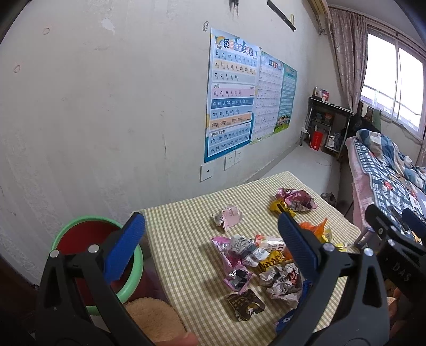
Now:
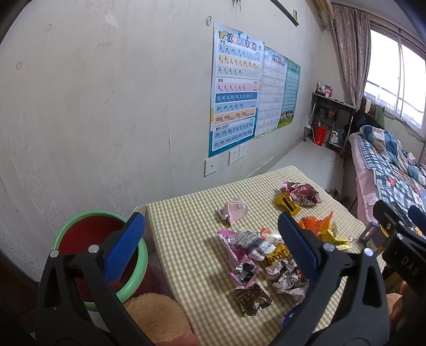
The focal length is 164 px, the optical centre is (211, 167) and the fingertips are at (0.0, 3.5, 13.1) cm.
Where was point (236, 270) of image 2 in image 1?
[229, 277]
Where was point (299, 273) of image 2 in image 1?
[293, 279]
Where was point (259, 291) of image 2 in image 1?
[252, 296]
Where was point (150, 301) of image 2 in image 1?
[146, 306]
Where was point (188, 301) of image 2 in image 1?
[183, 305]
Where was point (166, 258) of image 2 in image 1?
[161, 263]
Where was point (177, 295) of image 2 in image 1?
[172, 300]
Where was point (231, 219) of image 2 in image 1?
[226, 226]
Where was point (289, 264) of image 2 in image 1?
[282, 271]
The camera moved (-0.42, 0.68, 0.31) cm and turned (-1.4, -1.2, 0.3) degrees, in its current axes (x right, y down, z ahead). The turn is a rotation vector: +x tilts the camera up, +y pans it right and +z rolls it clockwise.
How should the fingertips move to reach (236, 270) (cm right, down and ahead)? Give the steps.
Match in image 1: (229, 277)
Lens distortion: too large to triangulate
Estimated depth: about 21.0 cm
Right of the camera: about 3.7 cm
Down from the camera: about 15.5 cm
Offset = (right, down, depth) - fingertips = (3.7, 15.5, 21.0) - (0.0, 3.5, 13.1) = (3.7, 12.0, 7.9) cm
Between the fingers? no
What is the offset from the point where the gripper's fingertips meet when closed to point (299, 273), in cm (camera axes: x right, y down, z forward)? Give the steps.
Match in image 1: (293, 279)
Lens distortion: too large to triangulate
Estimated depth: about 22.3 cm
Right of the camera: about 16.0 cm
Down from the camera: about 19.3 cm
Offset = (right, down, depth) - fingertips = (16.0, 19.3, 22.3) - (0.0, 3.5, 13.1) = (16.0, 15.8, 9.2) cm
Between the fingers? no
